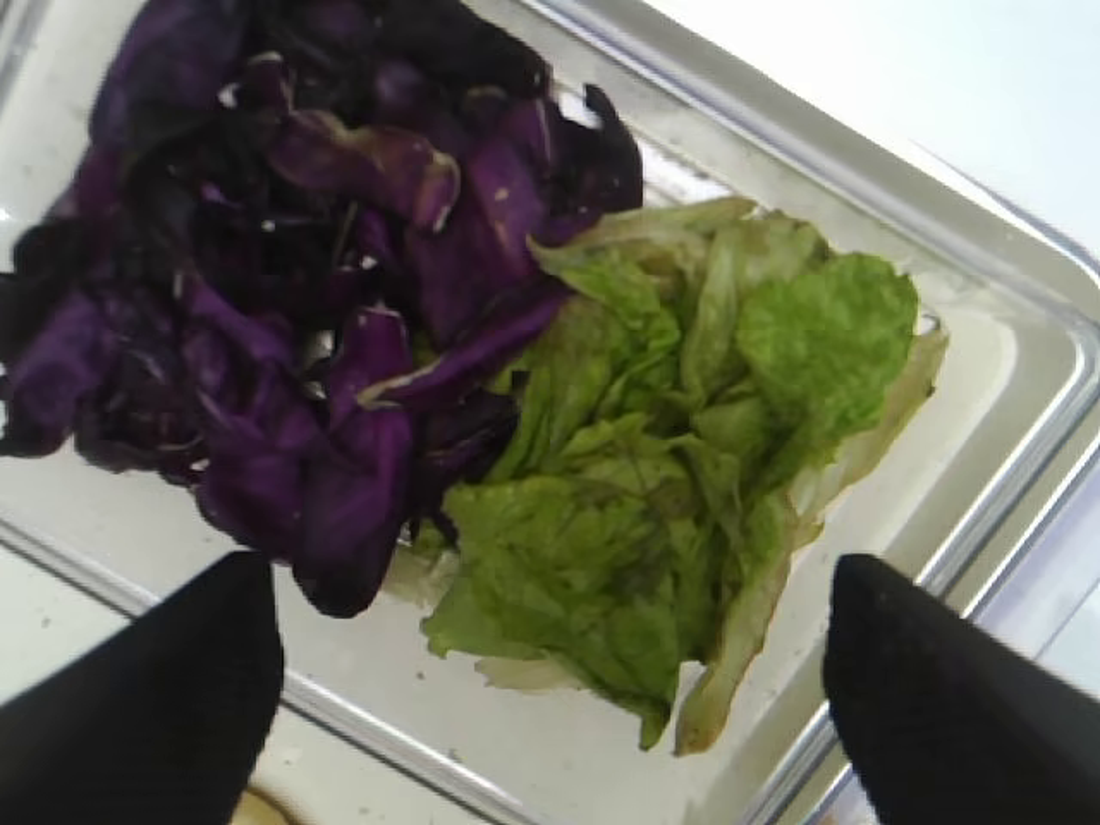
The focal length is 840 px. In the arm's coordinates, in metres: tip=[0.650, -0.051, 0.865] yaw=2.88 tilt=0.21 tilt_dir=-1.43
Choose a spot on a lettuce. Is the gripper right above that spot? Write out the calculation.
Lettuce: at (671, 464)
Spot straight below the gripper: (570, 516)
Error right in the picture ≈ 0.019 m
Error up in the picture ≈ 0.009 m
Picture right, in the arm's axes = (cos(yaw), sin(yaw)) = (cos(2.88), sin(2.88)) = (-0.966, 0.259)
Picture up, in the arm's axes = (-sin(yaw), cos(yaw)) = (-0.259, -0.966)
Move = error right × picture right + error up × picture up = 0.019 × (-0.966, 0.259) + 0.009 × (-0.259, -0.966) = (-0.021, -0.004) m
New position = tip + move = (0.650, -0.051) + (-0.021, -0.004) = (0.629, -0.055) m
Length of the move = √((-0.021)² + (-0.004)²) = 0.021 m
Lined up (within 0.02 m)? 0.021 ≥ 0.02, so no
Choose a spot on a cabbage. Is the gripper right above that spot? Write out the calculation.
Cabbage: at (294, 293)
Spot straight below the gripper: (570, 516)
Error right in the picture ≈ -0.056 m
Error up in the picture ≈ 0.041 m
Picture right, in the arm's axes = (cos(yaw), sin(yaw)) = (cos(2.88), sin(2.88)) = (-0.966, 0.259)
Picture up, in the arm's axes = (-sin(yaw), cos(yaw)) = (-0.259, -0.966)
Move = error right × picture right + error up × picture up = -0.056 × (-0.966, 0.259) + 0.041 × (-0.259, -0.966) = (0.043, -0.054) m
New position = tip + move = (0.650, -0.051) + (0.043, -0.054) = (0.693, -0.105) m
Length of the move = √(0.043² + (-0.054)²) = 0.069 m
Lined up (within 0.02 m)? 0.069 ≥ 0.02, so no
